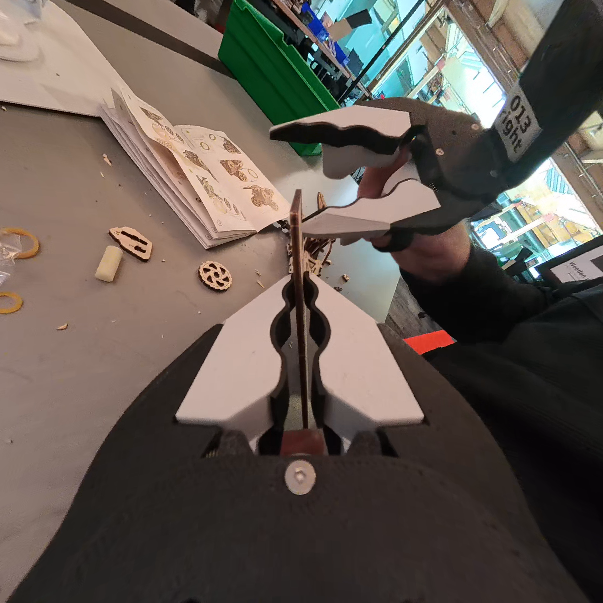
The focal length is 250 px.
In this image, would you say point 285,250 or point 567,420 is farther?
point 285,250

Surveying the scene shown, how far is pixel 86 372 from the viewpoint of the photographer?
14.5 centimetres

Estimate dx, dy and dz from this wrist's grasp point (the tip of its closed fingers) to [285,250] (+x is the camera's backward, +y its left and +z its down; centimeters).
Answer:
(-19.2, 2.2, -5.3)

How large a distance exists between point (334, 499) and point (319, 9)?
5.133 meters

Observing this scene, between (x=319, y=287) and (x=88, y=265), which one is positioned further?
(x=88, y=265)

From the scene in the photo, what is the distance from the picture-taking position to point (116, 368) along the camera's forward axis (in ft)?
0.507

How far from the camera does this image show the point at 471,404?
0.229 metres

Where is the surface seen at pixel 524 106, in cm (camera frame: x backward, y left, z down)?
(-15.4, -13.5, -11.8)

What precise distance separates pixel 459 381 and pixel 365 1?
269.69 inches

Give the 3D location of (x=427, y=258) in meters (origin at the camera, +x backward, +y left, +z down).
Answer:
(-0.257, -0.128, -0.044)

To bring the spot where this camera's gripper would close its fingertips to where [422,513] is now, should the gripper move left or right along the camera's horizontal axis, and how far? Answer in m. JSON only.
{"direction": "right", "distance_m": 0.021}

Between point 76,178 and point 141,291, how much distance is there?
10.6 centimetres

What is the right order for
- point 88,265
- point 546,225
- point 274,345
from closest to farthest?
point 274,345, point 88,265, point 546,225

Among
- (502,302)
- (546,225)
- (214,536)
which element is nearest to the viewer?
(214,536)

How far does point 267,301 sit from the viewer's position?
0.107m

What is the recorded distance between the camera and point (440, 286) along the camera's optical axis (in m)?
0.295

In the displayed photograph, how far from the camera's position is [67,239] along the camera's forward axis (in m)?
0.172

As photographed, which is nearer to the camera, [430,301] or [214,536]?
[214,536]

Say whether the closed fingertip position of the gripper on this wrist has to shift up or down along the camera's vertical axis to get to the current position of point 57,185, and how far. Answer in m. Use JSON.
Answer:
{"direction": "up", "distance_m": 0.069}

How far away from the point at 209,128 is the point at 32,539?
1.444ft

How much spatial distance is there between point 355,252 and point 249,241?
0.271 m

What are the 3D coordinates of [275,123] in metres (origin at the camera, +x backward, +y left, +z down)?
(-0.555, 0.056, -0.391)

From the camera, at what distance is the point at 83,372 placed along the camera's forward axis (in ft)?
0.470

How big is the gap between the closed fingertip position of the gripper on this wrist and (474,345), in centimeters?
27.1

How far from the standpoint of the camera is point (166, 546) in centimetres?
4.1

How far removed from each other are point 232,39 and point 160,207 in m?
0.515

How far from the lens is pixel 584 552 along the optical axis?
0.137 metres
